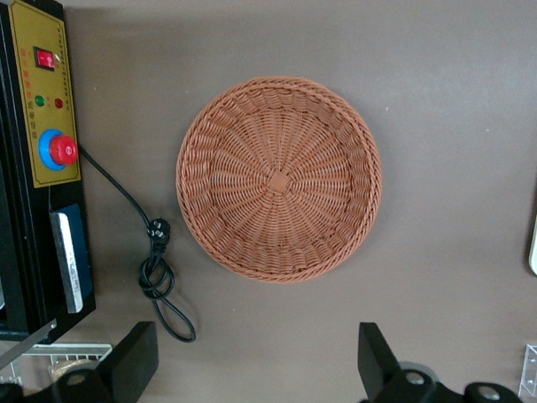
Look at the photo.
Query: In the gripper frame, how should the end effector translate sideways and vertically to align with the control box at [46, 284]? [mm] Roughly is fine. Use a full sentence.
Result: Aligning the claw with the control box at [46, 284] in the gripper's own frame takes 320 millimeters left and 92 millimeters down.
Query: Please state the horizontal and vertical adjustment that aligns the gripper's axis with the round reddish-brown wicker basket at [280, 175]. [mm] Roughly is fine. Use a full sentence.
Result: To center the round reddish-brown wicker basket at [280, 175] on the tool axis, the gripper moves 6 millimeters right and 56 millimeters up.
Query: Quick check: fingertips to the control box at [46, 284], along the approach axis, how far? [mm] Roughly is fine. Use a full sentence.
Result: The forward offset of the control box at [46, 284] from the gripper's fingertips along the tool axis is 303 millimeters.
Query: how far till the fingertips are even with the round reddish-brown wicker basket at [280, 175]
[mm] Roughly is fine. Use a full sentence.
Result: Measured along the approach axis, the fingertips are short of the round reddish-brown wicker basket at [280, 175] by 371 millimeters.
